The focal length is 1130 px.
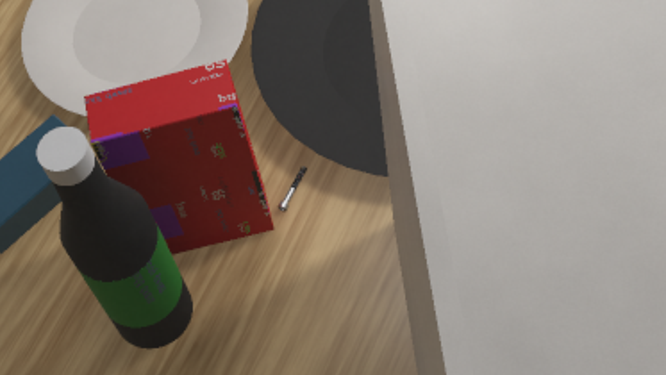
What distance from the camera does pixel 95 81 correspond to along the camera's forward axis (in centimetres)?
93.2

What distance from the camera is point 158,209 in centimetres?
79.1

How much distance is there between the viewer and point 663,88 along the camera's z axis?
1.320 ft

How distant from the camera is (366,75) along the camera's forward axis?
2.987 feet

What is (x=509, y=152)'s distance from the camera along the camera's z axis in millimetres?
395

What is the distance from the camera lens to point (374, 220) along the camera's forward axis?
85.1cm

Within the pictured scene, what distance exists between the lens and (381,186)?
2.836ft

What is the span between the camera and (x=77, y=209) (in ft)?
2.17

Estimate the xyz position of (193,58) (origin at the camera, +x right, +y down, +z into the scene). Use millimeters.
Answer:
(-115, -108, 932)

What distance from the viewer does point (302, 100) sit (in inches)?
35.16
